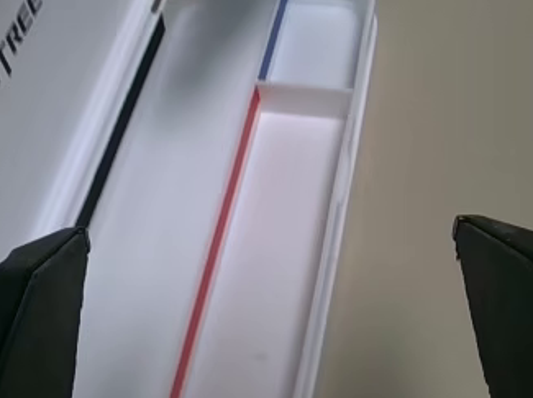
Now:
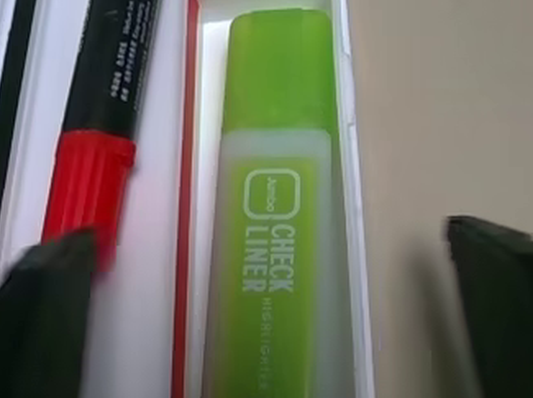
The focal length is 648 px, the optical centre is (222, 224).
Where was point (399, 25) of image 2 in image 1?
[395, 142]
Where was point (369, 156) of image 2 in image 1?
[351, 228]
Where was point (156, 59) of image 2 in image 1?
[221, 130]
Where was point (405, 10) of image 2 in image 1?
[403, 133]
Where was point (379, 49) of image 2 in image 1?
[377, 156]
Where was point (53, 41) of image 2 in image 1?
[153, 102]
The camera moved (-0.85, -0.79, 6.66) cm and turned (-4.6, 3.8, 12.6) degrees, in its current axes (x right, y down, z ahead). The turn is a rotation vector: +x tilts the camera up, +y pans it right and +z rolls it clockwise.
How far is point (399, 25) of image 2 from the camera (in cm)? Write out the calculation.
Same point in image 1: (395, 142)
Lens distortion: small
With the camera's turn undone = (395, 142) rotated by (4.6, -3.8, -12.6) degrees = (325, 59)
Shift in x = 325 - 399 = -74 px
Pixels from centre = 325 - 222 = 103 px
Depth = (focal length * move right - pixels from centre * move ahead) / shift = (648 * (-0.85) - 103 * 6.66) / (-74) = (-550.8 - 685.98) / (-74) = -1236.78 / (-74) = 16.7 cm
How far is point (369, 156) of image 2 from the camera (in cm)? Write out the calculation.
Same point in image 1: (351, 228)
Lens distortion: small
With the camera's turn undone = (351, 228) rotated by (4.6, -3.8, -12.6) degrees = (300, 153)
Shift in x = 300 - 369 = -69 px
Pixels from centre = 300 - 222 = 78 px
Depth = (focal length * move right - pixels from centre * move ahead) / shift = (648 * (-0.85) - 78 * 6.66) / (-69) = (-550.8 - 519.48) / (-69) = -1070.28 / (-69) = 15.5 cm
